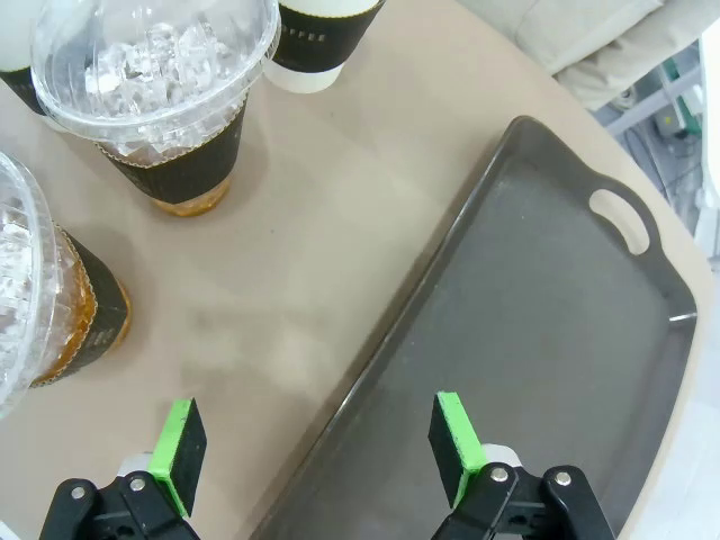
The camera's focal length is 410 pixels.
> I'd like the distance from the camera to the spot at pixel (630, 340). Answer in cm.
32.1cm
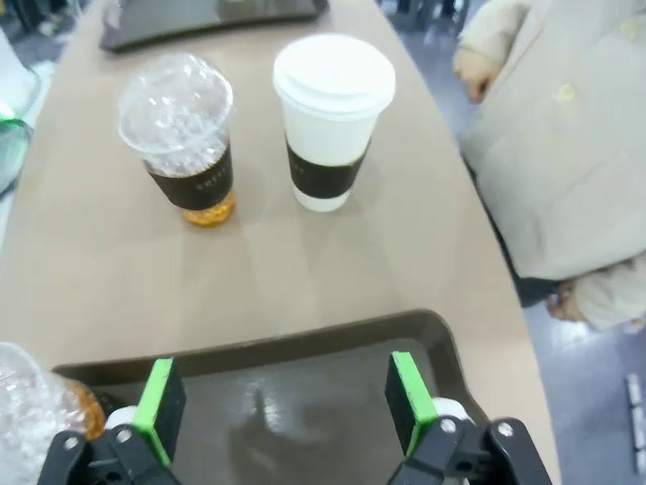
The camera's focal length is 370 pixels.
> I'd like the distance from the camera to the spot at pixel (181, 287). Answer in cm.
33.8cm
